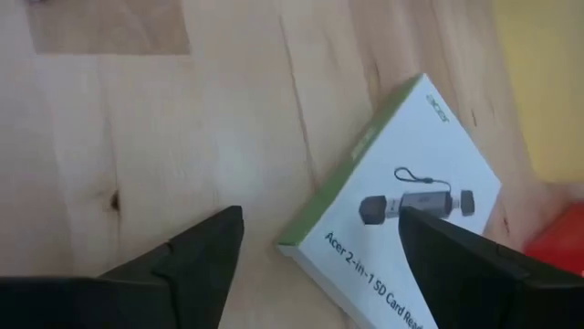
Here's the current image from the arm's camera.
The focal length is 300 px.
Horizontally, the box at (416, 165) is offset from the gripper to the right.
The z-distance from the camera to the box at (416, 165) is 5 inches.
